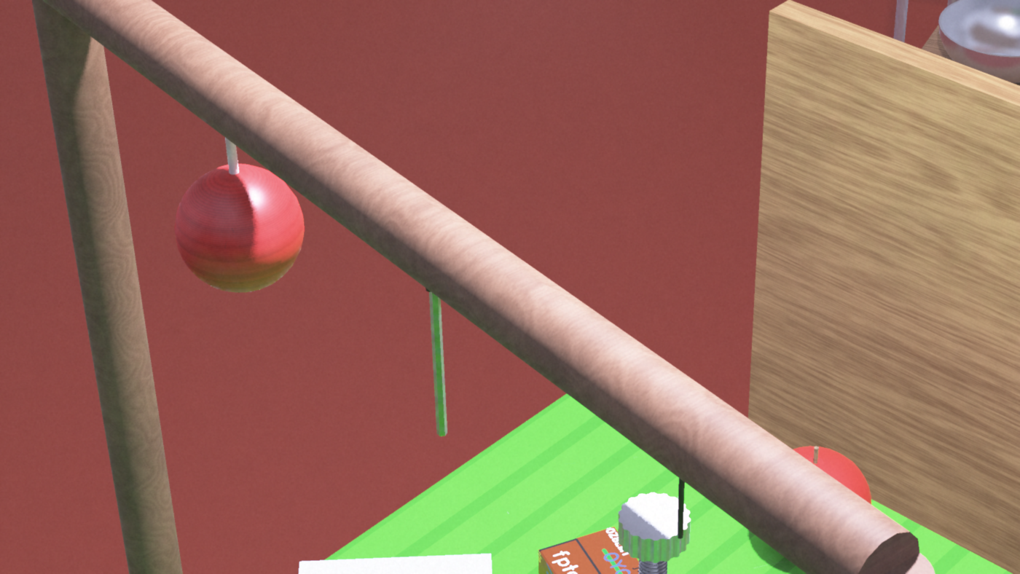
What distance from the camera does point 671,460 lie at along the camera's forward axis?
52.4cm

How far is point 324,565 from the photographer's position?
3.774 ft

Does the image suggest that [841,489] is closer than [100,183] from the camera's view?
Yes

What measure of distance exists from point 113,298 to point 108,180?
52 millimetres

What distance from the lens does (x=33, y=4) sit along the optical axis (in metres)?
0.752

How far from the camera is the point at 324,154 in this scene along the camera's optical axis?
2.061 ft

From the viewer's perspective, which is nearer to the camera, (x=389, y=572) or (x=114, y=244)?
(x=114, y=244)

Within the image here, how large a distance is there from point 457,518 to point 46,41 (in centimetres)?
50.7

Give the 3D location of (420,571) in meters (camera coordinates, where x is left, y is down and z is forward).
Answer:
(0.048, 0.153, 1.145)

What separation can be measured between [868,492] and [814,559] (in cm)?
66.4

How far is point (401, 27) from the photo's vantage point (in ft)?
10.851

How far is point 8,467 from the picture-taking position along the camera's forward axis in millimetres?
2446

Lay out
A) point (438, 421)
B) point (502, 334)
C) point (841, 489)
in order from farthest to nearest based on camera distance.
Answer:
1. point (438, 421)
2. point (502, 334)
3. point (841, 489)

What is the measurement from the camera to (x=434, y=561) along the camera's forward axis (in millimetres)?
1151

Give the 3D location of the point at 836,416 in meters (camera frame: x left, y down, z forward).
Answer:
(-0.220, 0.087, 1.430)

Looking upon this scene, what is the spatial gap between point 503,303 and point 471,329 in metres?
2.079

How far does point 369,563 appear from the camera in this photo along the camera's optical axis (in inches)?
45.31
